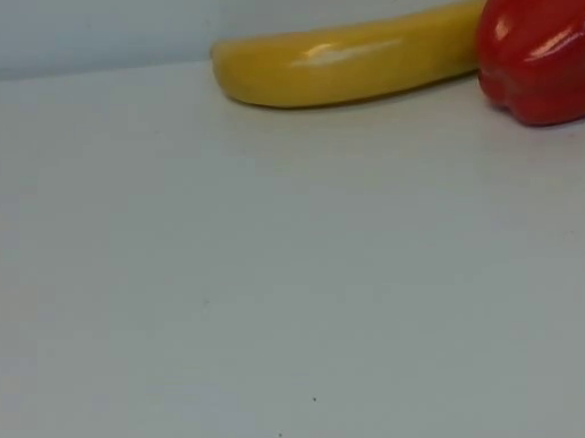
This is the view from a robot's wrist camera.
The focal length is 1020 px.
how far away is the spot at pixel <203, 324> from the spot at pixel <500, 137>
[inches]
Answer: approx 6.7 inches
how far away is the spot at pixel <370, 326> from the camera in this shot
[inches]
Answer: The camera is 14.7 inches from the spot at pixel <370, 326>.
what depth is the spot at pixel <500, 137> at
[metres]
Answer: I'd estimate 0.469 metres.
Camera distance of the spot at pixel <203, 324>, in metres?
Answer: Depth: 0.386 metres.
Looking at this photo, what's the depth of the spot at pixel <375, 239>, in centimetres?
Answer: Maybe 41.7 centimetres.
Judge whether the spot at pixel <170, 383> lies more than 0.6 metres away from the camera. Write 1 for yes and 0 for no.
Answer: 0
